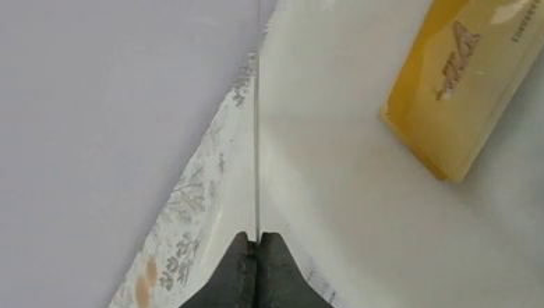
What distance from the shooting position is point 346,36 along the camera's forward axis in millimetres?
264

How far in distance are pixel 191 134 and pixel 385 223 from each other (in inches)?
11.52

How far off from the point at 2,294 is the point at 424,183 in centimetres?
49.4

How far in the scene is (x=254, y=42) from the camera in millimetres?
427

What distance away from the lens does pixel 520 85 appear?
9.42 inches

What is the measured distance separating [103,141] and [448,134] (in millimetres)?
283

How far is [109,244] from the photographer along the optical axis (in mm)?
589

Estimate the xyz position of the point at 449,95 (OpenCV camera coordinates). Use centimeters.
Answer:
(7.7, -2.5, 26.2)

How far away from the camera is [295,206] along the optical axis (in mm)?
237

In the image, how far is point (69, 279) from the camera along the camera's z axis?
62.4cm

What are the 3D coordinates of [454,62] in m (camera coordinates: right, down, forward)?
(0.078, -0.039, 0.260)

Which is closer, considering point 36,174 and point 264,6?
point 264,6

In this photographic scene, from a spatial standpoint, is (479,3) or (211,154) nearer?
(479,3)

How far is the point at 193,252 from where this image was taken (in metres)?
0.504

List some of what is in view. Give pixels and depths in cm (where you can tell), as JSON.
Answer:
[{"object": "thin edge-on card", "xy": [257, 112]}, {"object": "white plastic tray", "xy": [318, 16], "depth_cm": 25.0}]

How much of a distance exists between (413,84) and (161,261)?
0.356 metres

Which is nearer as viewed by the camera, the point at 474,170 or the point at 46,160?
the point at 474,170

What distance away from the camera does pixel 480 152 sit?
10.02 inches
